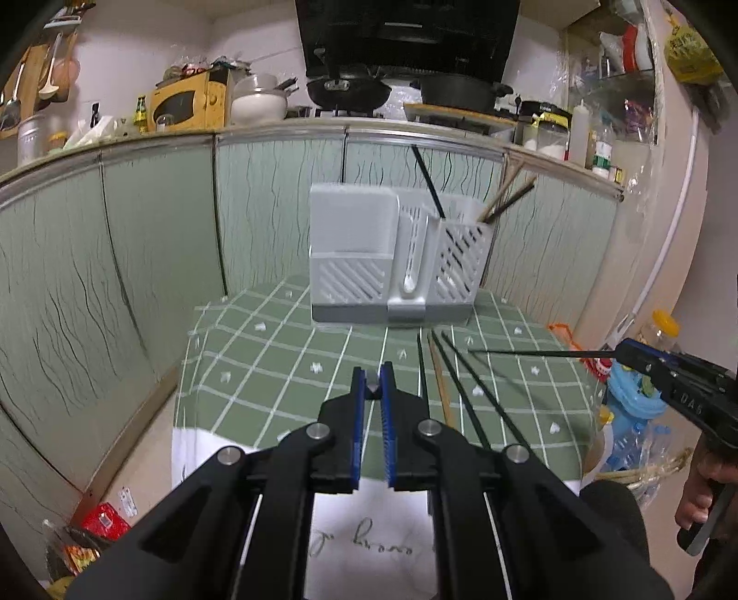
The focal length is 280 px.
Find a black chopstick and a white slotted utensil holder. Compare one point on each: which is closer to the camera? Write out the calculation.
Black chopstick: pixel (490, 396), depth ≈ 29.8 cm
White slotted utensil holder: pixel (385, 261), depth ≈ 34.7 cm
Comparison: 29.8 < 34.7
Closer to the camera: black chopstick
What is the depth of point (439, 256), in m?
0.353
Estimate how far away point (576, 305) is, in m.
0.805
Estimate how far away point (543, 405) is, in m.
0.289
